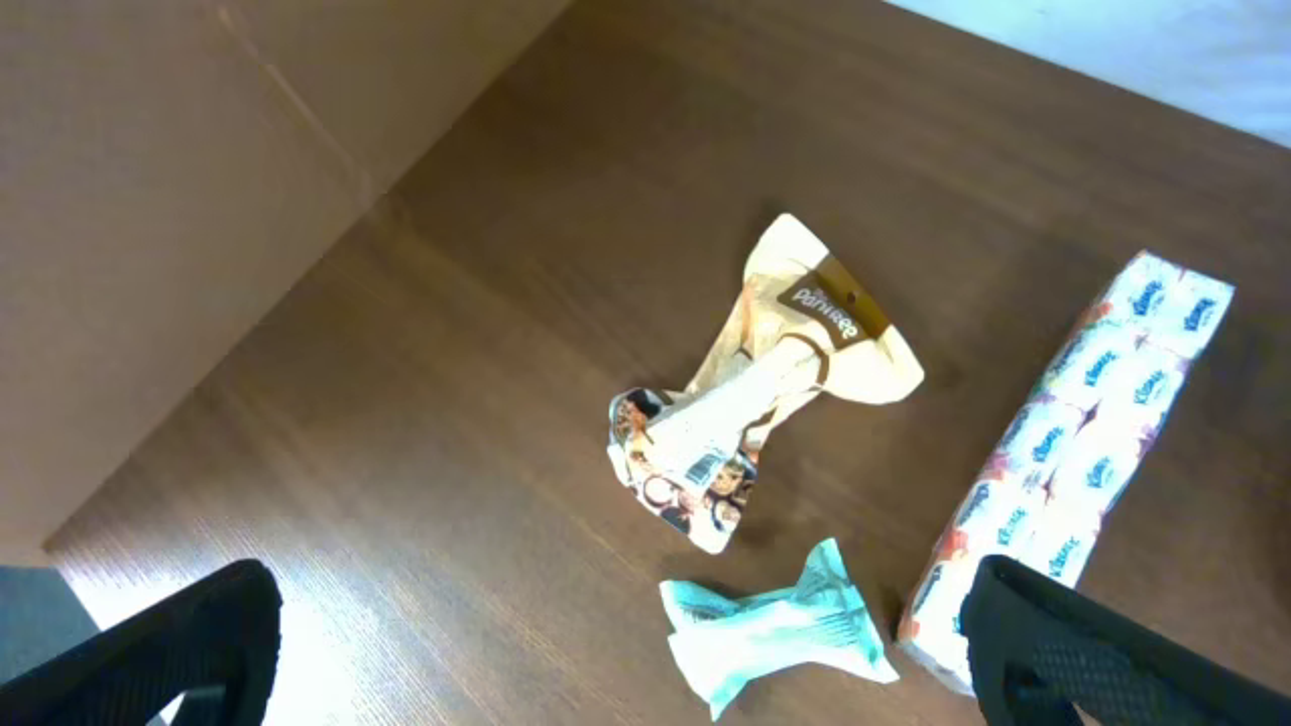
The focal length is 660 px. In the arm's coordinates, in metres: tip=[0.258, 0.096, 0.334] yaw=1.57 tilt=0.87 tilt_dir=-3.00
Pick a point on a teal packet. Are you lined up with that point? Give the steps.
Teal packet: pixel (803, 624)
Spot straight below the gripper: (727, 634)
Error right in the image ≈ 0.043 m
Error up in the image ≈ 0.005 m
Image right, in the arm's axes = (cos(yaw), sin(yaw)) = (cos(1.57), sin(1.57)) = (0.001, 1.000)
Image up, in the arm's axes = (-sin(yaw), cos(yaw)) = (-1.000, 0.001)
Move = error right × image right + error up × image up = 0.043 × (0.001, 1.000) + 0.005 × (-1.000, 0.001) = (-0.005, 0.043) m
Goal = tip + move = (0.258, 0.096) + (-0.005, 0.043) = (0.253, 0.139) m
Distance to move = √((-0.005)² + 0.043²) = 0.043 m
Lined up (within 0.02 m)? 0.043 ≥ 0.02, so no
